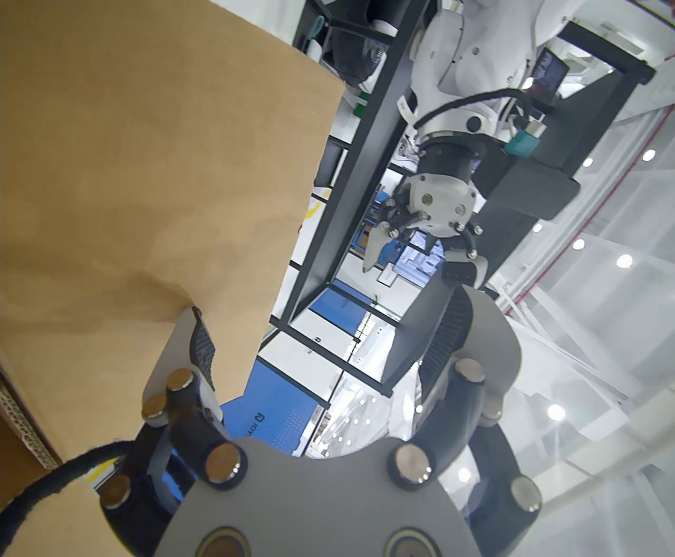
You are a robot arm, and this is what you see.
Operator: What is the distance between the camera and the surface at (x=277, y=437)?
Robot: 7.4 feet
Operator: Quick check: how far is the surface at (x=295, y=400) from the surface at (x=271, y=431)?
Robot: 1.3 feet
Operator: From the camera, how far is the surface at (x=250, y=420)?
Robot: 7.5 feet
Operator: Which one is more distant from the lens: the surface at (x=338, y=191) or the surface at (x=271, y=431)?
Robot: the surface at (x=271, y=431)
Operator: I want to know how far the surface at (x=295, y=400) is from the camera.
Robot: 8.5 feet
